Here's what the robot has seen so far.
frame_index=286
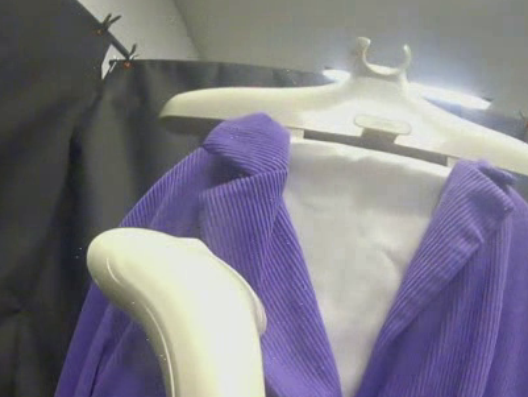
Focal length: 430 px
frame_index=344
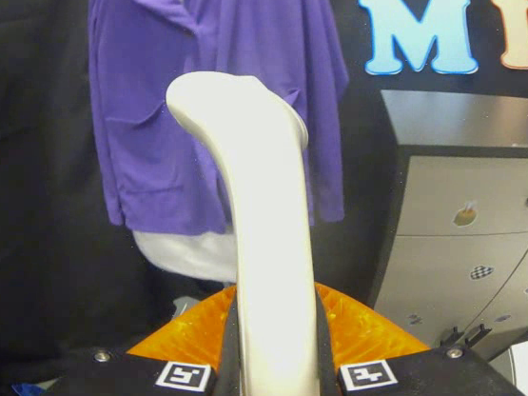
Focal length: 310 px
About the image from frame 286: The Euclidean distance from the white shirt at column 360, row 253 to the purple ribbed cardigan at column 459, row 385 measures 5 inches.
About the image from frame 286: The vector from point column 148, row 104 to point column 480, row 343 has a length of 40 inches.
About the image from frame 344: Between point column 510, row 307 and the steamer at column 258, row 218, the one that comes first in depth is the steamer at column 258, row 218.
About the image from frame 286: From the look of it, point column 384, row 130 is 13 inches from the camera.
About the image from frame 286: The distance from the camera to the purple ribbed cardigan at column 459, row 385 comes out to 9 inches.
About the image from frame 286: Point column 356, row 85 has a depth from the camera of 15 inches.
